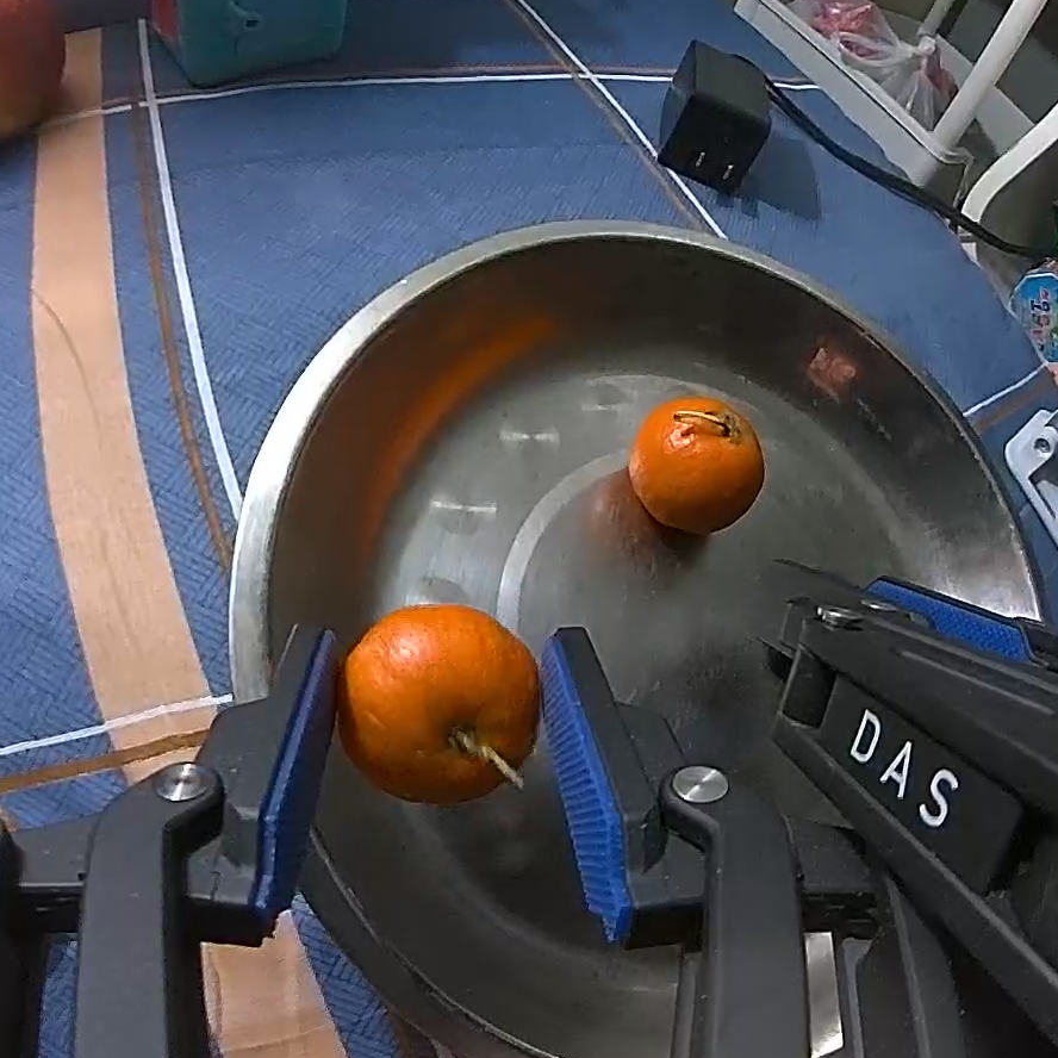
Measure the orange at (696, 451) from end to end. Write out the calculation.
Actual size: about 3.5 cm
Endpoints: (696, 398), (696, 534)
Size in pixels = 534 - 398 = 136 px
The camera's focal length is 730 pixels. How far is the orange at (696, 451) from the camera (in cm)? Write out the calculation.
Depth = focal length * actual size / size in pixels = 730 * 3.5 / 136 = 18.8 cm
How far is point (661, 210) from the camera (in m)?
0.267
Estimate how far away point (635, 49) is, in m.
0.340
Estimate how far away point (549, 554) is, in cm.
18.6
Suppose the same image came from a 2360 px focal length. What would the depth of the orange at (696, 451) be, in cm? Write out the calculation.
Depth = focal length * actual size / size in pixels = 2360 * 3.5 / 136 = 60.7 cm
